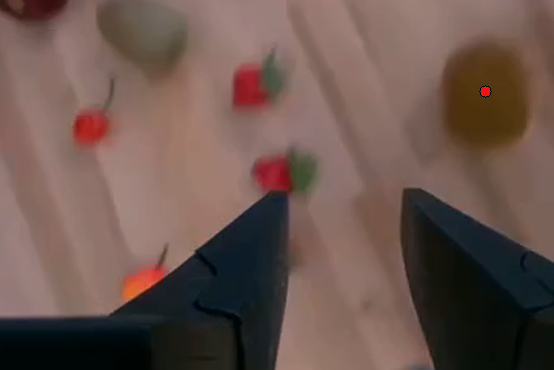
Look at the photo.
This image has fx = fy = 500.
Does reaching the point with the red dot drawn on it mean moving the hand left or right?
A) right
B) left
A

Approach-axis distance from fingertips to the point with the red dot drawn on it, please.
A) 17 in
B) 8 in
B

